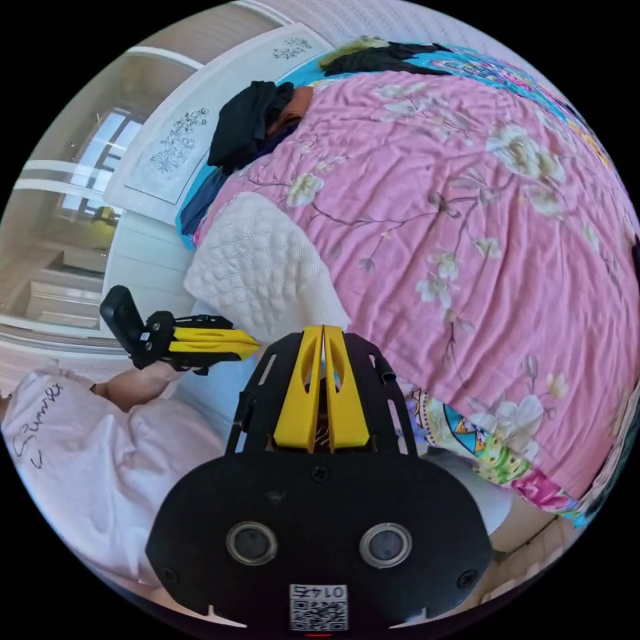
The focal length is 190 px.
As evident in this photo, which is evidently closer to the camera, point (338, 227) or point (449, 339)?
point (449, 339)

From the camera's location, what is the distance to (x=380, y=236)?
0.225m

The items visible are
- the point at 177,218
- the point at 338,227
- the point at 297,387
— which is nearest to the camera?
the point at 297,387

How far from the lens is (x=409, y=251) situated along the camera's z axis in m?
0.206

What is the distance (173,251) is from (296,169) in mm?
1130

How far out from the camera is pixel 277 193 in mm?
332

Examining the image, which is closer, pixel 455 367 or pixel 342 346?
pixel 342 346

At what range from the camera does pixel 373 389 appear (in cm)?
7.6

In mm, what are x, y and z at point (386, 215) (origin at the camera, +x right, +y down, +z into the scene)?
(92, -152, 222)

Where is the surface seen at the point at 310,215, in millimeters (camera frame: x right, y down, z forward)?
(-15, -186, 284)

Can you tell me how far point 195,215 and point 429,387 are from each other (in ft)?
2.861

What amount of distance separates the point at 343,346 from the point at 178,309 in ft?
5.146

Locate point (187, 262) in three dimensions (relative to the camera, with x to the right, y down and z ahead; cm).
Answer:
(-92.2, -44.5, 107.3)

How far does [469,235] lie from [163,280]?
153.4cm

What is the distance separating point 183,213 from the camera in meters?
0.637

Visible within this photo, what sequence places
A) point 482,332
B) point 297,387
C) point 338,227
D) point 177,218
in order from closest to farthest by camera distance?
1. point 297,387
2. point 482,332
3. point 338,227
4. point 177,218

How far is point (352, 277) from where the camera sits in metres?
0.242

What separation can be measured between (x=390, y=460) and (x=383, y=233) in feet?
0.817

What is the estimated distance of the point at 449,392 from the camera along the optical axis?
0.574 ft

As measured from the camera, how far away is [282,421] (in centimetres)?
6.3

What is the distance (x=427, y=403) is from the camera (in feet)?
0.625

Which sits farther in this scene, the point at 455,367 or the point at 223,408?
the point at 223,408

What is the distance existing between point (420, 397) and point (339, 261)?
0.207 metres
